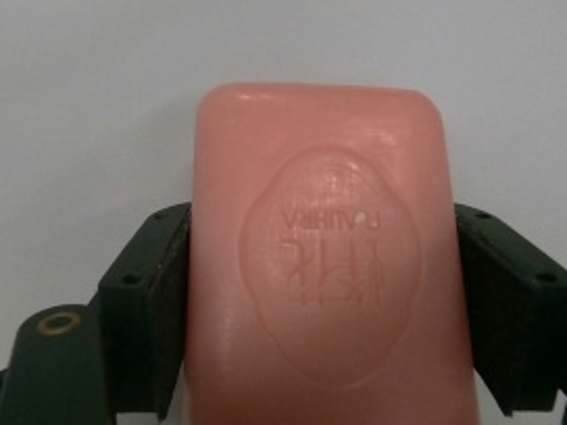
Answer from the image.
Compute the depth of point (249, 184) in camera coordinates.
8 cm
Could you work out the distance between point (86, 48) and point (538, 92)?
13 cm
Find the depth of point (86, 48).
12 cm
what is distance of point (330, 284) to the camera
7 cm
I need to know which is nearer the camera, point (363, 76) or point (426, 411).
Point (426, 411)
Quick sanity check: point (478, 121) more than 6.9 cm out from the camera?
Yes
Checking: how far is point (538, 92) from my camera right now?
13 cm
